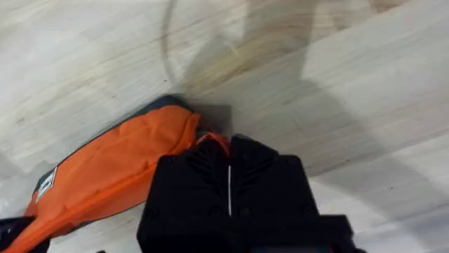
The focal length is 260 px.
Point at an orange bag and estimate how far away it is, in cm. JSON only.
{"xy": [95, 185], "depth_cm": 21.4}
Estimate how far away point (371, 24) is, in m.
0.23
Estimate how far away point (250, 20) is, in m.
0.23
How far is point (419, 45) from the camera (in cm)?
23.0
